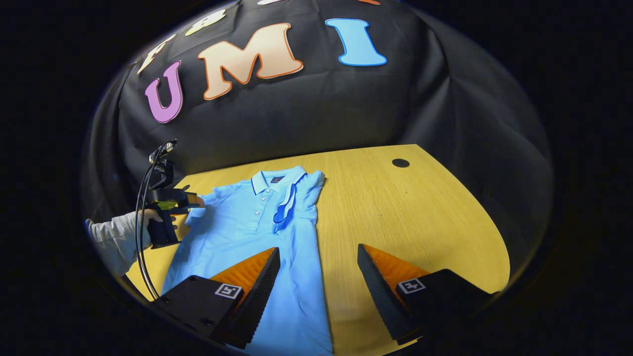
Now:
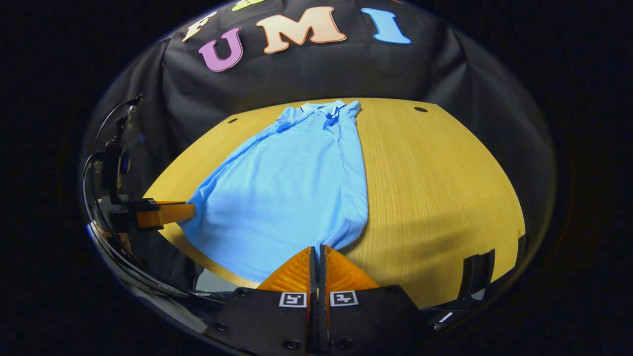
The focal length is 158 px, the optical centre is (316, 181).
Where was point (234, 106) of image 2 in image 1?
[187, 166]
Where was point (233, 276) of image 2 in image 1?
out of view
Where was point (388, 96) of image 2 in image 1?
[359, 143]
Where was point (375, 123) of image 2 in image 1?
[343, 212]
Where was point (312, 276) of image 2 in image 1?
on the gripper
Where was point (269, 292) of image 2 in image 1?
on the gripper
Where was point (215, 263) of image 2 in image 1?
out of view
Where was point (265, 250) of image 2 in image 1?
out of view
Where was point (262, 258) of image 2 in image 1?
out of view
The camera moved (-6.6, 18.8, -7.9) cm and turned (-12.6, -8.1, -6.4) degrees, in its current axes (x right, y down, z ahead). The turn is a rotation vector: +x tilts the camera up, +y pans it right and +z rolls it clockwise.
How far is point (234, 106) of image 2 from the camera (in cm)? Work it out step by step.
In image 1: (187, 166)
Lens distortion: too large to triangulate
Estimated depth: about 66.2 cm
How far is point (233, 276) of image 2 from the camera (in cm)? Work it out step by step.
In image 1: out of view, so can't triangulate
Estimated depth: about 15.9 cm
